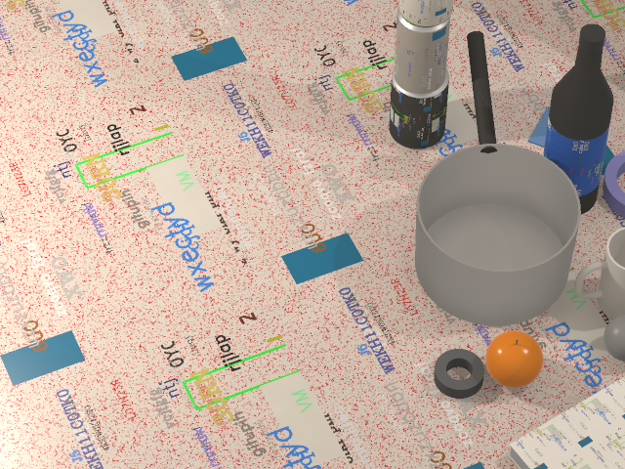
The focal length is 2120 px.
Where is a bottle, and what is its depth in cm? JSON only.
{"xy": [581, 118], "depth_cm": 257.0}
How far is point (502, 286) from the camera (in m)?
2.544
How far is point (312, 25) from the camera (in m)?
2.922
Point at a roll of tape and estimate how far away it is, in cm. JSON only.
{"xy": [455, 385], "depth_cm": 253.5}
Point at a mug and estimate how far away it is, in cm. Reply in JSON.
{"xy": [609, 277], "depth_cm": 257.0}
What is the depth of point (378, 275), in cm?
265.9
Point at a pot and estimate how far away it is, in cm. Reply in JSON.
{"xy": [494, 223], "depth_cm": 270.6}
